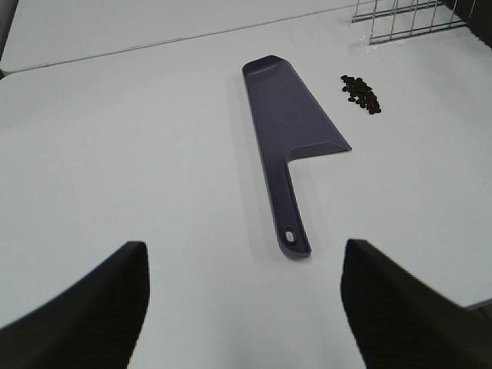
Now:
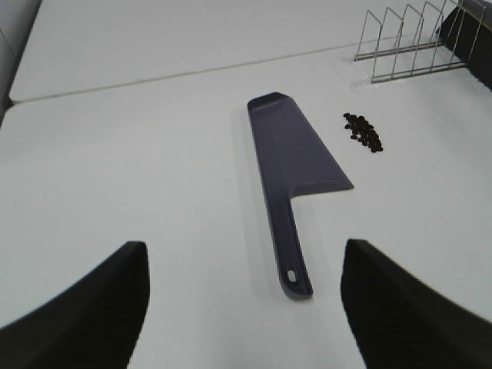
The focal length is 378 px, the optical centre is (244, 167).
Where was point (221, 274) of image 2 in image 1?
[219, 237]
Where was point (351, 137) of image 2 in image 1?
[349, 99]
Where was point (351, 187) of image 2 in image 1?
[349, 148]
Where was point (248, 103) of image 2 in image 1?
[243, 67]
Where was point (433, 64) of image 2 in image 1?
[432, 23]
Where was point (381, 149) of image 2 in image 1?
[379, 111]
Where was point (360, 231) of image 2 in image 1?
[357, 191]
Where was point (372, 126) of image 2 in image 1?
[370, 88]
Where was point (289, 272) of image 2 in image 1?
[287, 233]
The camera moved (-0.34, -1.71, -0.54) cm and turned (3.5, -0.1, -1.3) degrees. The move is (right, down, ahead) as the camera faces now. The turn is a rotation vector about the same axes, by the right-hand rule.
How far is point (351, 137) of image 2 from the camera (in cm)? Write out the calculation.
In image 1: (349, 99)
Lens distortion: small
Without the rotation = (349, 99) rotated by (-3.5, 0.1, 1.3) degrees = (350, 125)
Disparity in y = 125 − 137 = -12 px
Pixels from centre = 125 − 167 = -42 px
Depth = (focal length × move down − pixels from centre × move ahead) / disparity = (378 × (-1.71) − (-42) × (-0.54)) / (-12) = (-646.38 − 22.68) / (-12) = -669.06 / (-12) = 55.8 cm
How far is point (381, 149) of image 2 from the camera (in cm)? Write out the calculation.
In image 1: (379, 111)
Lens distortion: small
Without the rotation = (379, 111) rotated by (-3.5, 0.1, 1.3) degrees = (380, 137)
Disparity in y = 137 − 149 = -12 px
Pixels from centre = 137 − 167 = -30 px
Depth = (focal length × move down − pixels from centre × move ahead) / disparity = (378 × (-1.71) − (-30) × (-0.54)) / (-12) = (-646.38 − 16.2) / (-12) = -662.58 / (-12) = 55.2 cm
